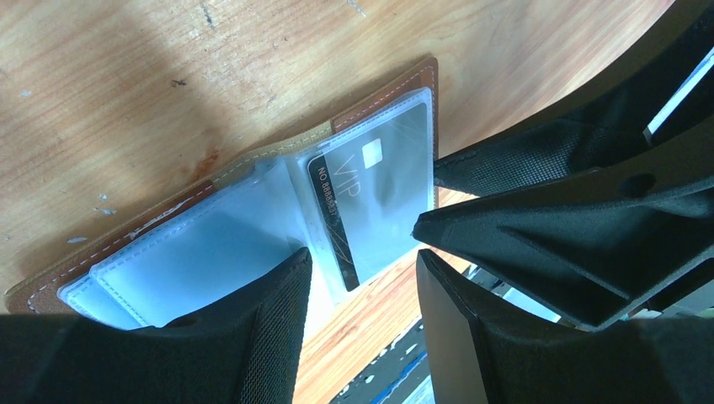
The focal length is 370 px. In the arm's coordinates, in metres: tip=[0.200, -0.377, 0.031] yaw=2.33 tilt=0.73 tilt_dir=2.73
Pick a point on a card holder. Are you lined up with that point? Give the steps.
Card holder: pixel (179, 226)
Going straight down, the gripper lands at: (343, 235)
Gap right in the image ≈ -0.058 m
Gap up in the image ≈ 0.032 m
Image right, in the arm's axes = (cos(yaw), sin(yaw)) = (cos(2.33), sin(2.33)) = (-0.688, 0.725)
Image up, in the arm's axes = (-sin(yaw), cos(yaw)) = (-0.725, -0.688)
Move = gap right · image right + gap up · image up = -0.058 · (-0.688, 0.725) + 0.032 · (-0.725, -0.688) = (0.017, -0.064) m
Target = tip + move = (0.200, -0.377) + (0.017, -0.064) = (0.217, -0.441) m
Length of the move = √(0.017² + (-0.064)²) = 0.066 m
Lined up (within 0.02 m)? 0.066 ≥ 0.02, so no
